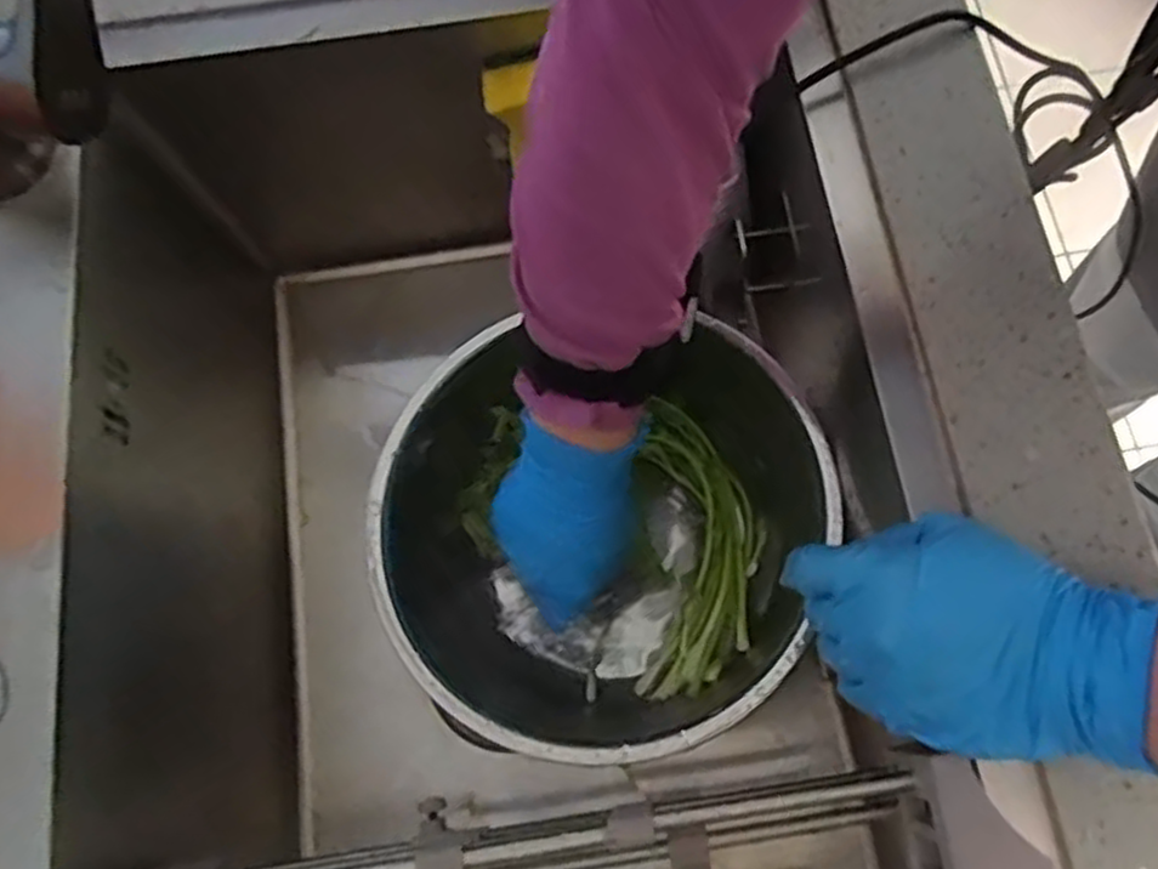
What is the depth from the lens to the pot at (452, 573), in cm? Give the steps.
Edges: (365, 529), (845, 529)
Actual size across the view ≈ 29.0 cm
Apparent size = 845 - 365 = 480 px
Focal length ≈ 870 px
Distance from the camera = focal length * actual size / apparent size = 870 * 29.0 / 480 = 52.6 cm
